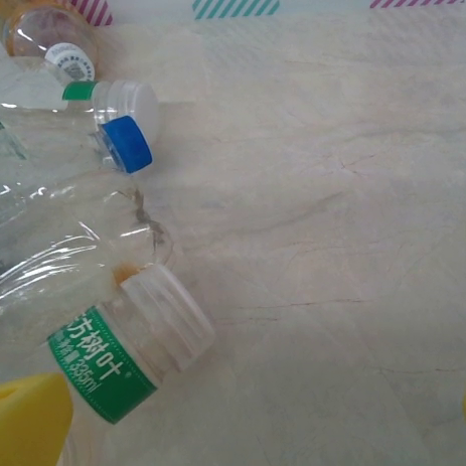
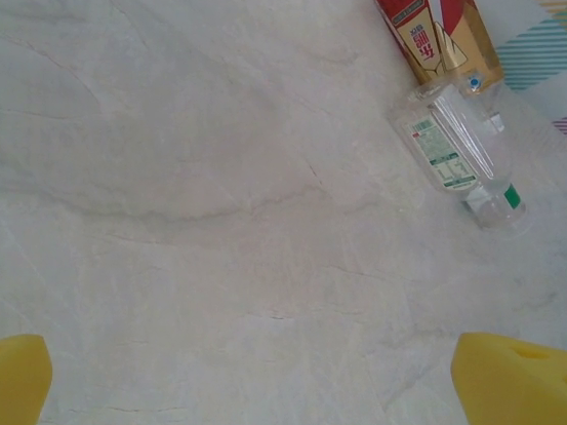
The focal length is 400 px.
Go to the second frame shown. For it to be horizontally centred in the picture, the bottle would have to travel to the left.
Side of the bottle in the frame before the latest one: left.
